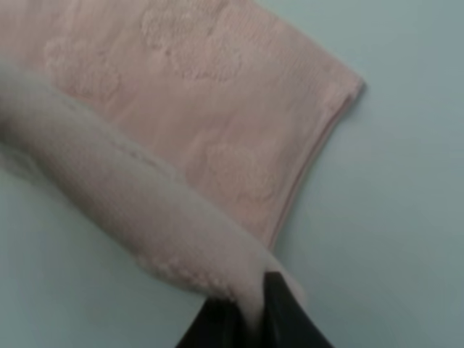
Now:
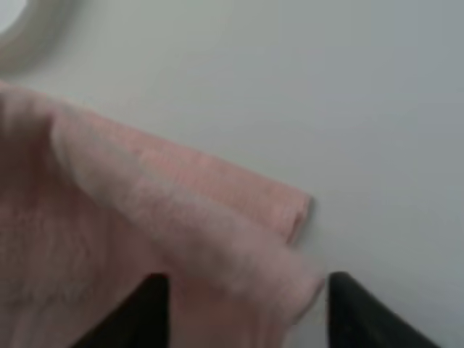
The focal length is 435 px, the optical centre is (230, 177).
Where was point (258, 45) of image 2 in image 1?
out of view
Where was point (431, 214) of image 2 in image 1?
[458, 119]
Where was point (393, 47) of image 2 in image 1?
out of view
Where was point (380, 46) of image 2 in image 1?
out of view
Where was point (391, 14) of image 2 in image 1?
out of view
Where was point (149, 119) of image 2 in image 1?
out of view
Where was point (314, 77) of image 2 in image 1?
out of view
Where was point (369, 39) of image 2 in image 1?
out of view
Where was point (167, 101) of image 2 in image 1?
out of view
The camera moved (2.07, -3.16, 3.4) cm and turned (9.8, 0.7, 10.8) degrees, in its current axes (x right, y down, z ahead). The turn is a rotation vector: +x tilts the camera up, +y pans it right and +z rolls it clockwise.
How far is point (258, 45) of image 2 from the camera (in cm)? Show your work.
Match in image 1: out of view, so can't triangulate
Depth ≈ 23.9 cm
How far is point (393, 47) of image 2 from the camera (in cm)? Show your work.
Match in image 1: out of view, so can't triangulate
Depth ≈ 25.3 cm
